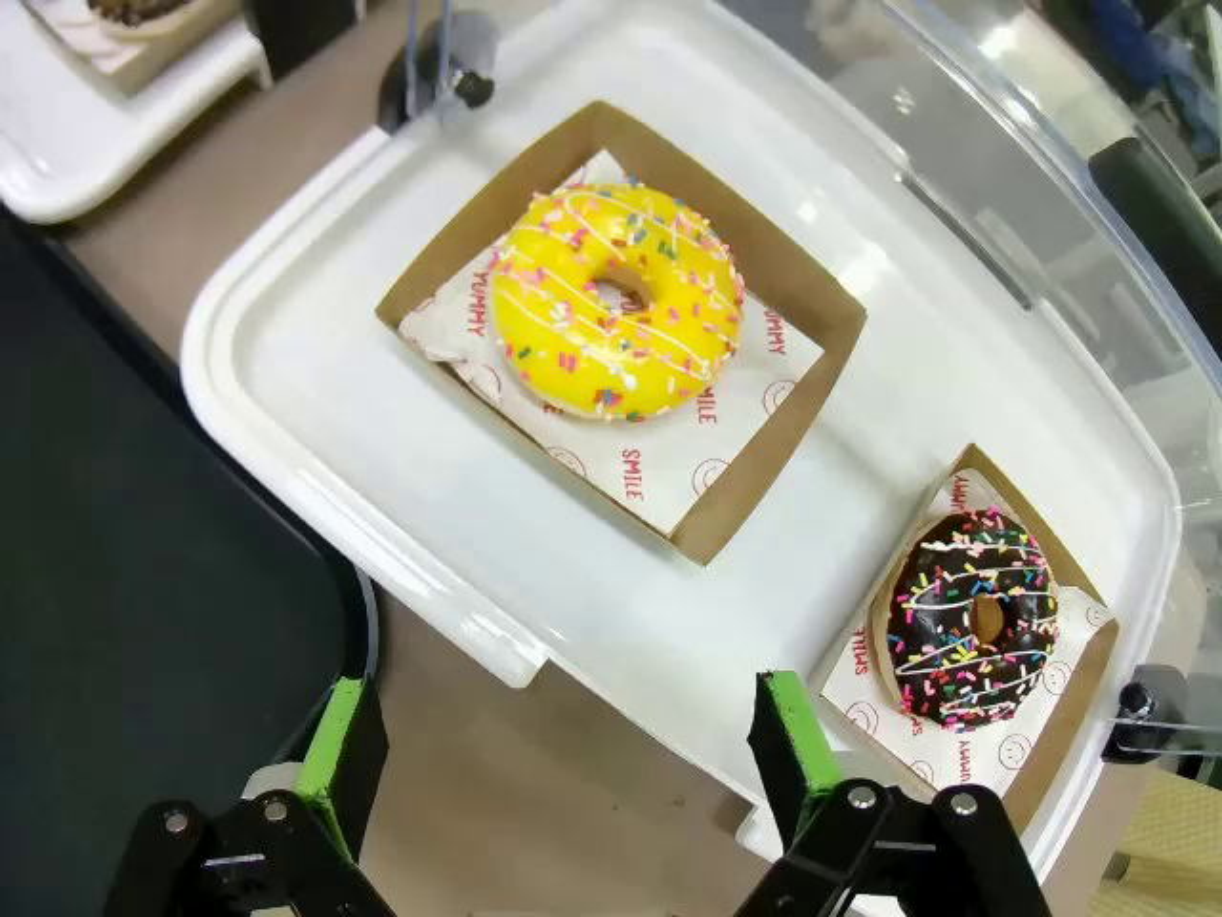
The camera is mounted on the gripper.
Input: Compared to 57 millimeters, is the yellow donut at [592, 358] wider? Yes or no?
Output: Yes
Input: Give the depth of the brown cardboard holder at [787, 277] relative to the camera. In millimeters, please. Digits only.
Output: 265
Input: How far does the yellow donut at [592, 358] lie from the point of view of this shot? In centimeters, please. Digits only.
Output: 22.8
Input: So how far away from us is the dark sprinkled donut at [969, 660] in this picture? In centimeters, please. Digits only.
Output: 24.1
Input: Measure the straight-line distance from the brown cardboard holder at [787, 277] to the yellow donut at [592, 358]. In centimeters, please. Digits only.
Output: 9.5
